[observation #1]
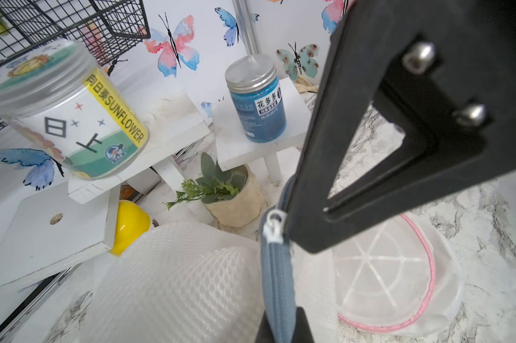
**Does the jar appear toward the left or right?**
left

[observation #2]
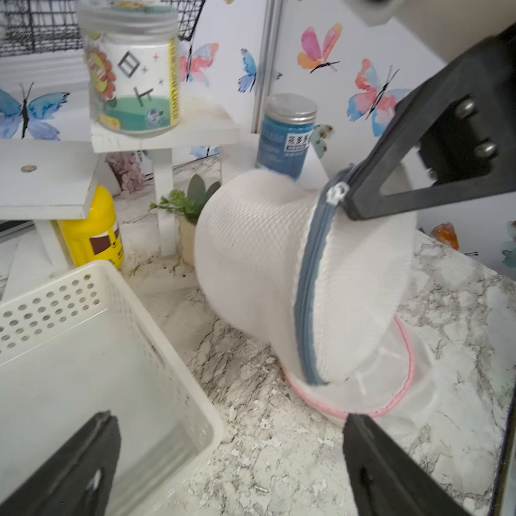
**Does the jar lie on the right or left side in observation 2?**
left

